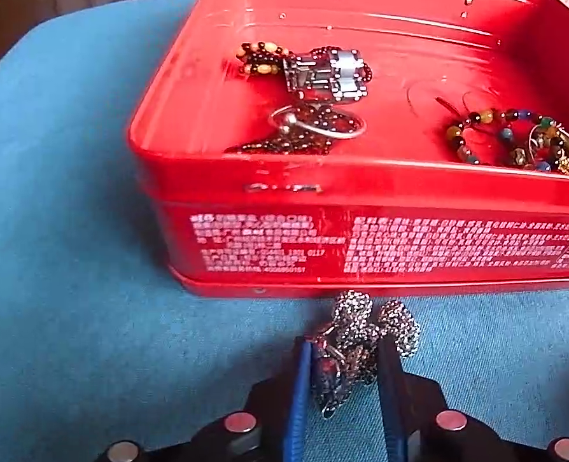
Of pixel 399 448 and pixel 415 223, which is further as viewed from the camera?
pixel 415 223

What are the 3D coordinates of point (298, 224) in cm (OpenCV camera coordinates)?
(0.4, -0.2, 10.4)

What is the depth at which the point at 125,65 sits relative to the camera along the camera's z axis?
239 millimetres

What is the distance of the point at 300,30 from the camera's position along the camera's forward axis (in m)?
0.265

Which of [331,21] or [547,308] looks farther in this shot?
[331,21]

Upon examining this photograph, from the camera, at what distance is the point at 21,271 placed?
0.145m

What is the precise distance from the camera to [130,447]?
2.70 inches

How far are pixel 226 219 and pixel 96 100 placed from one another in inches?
6.77

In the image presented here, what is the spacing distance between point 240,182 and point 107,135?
143mm

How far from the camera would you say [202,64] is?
0.154 metres

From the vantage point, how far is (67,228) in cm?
15.8

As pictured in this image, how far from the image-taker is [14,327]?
130mm

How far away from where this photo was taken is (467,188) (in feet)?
0.296

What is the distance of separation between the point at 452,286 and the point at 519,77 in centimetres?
21.9

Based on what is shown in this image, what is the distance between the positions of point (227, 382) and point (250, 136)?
4.60 inches

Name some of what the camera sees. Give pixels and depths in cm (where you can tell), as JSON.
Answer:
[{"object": "open red tin", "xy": [408, 247], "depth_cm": 11.2}, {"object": "bunched silver chain necklace", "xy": [366, 329]}, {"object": "metal watchband", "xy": [328, 75], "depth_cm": 16.3}, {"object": "blue tabletop", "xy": [26, 323], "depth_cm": 13.1}]

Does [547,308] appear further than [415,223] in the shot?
Yes

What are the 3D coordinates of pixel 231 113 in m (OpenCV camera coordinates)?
(-0.029, -0.062, 0.200)
